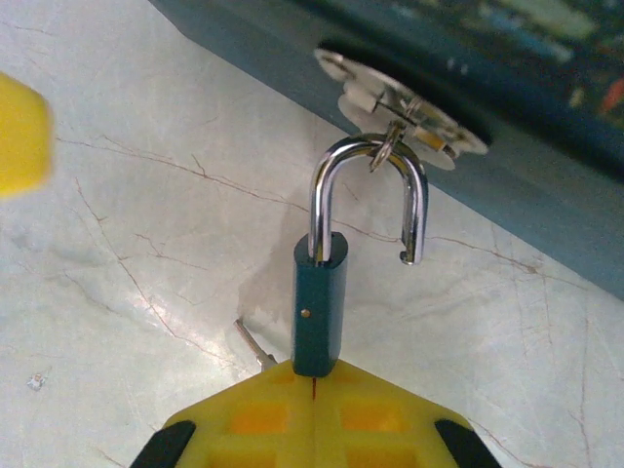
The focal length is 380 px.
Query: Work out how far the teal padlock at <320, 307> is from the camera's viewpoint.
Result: 74 millimetres
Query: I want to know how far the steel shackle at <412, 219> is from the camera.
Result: 68 millimetres
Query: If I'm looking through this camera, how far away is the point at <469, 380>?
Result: 105 millimetres
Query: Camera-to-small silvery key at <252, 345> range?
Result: 116 millimetres
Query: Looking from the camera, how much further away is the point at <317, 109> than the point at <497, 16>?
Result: 63 millimetres
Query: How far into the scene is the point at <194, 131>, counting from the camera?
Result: 117 millimetres
